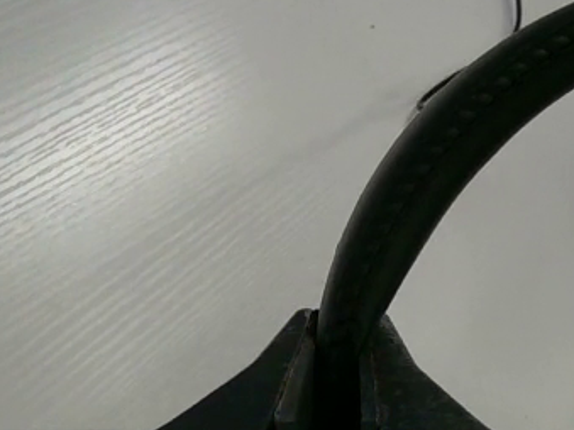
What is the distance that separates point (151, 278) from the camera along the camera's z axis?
0.275 meters

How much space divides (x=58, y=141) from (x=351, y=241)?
19.4 centimetres

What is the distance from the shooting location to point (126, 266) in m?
0.273

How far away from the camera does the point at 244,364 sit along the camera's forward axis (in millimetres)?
280

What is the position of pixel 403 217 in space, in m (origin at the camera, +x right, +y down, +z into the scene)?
(0.019, 0.000, 0.109)

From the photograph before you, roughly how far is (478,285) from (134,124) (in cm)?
18.6

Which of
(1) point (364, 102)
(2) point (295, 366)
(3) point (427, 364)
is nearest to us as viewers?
(2) point (295, 366)

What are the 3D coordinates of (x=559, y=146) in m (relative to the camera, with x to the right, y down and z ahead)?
(0.165, -0.042, 0.388)

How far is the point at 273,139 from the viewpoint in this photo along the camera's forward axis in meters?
0.313

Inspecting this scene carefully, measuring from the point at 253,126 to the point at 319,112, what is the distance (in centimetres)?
3.6

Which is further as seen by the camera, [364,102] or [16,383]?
[364,102]

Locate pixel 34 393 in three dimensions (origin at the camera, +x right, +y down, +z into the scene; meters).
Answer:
(-0.091, 0.065, 0.249)

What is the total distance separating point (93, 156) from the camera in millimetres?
280

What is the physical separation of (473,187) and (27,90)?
0.219 m

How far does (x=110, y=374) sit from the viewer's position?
26.0cm

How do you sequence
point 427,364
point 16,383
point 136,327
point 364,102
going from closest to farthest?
point 16,383 < point 136,327 < point 427,364 < point 364,102

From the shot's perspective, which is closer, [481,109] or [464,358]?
[481,109]

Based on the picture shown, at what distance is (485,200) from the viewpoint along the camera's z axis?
0.354 m

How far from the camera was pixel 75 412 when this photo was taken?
0.252m

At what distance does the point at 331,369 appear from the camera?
0.113 meters

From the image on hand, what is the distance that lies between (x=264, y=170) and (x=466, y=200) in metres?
0.114

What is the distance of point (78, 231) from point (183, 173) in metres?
0.050

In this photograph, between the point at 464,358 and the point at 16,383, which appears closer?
the point at 16,383
